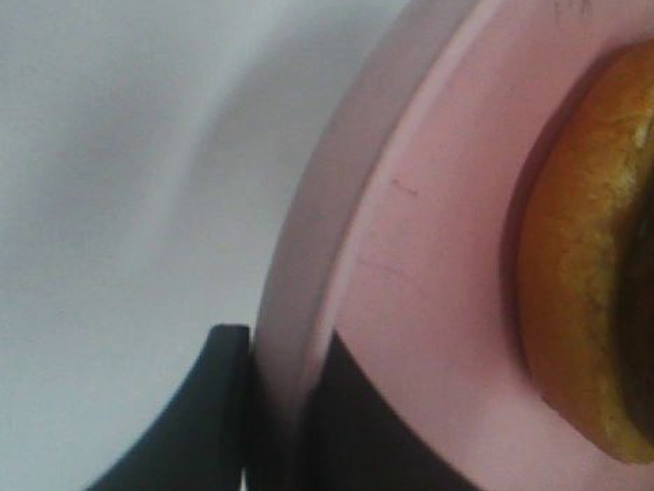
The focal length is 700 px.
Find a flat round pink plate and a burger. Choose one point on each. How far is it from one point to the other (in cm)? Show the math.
Flat round pink plate: pixel (436, 235), depth ≈ 13.6 cm
Burger: pixel (618, 263), depth ≈ 13.6 cm
Difference across the image ≈ 3.5 cm
Depth difference = 13.6 - 13.6 = 0.0 cm
Total distance = sqrt(difference across the image^2 + depth difference^2) = sqrt(3.5^2 + 0.0^2) = 3.5 cm
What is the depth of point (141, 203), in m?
0.221
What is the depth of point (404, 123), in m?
0.090
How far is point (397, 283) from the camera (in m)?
0.131
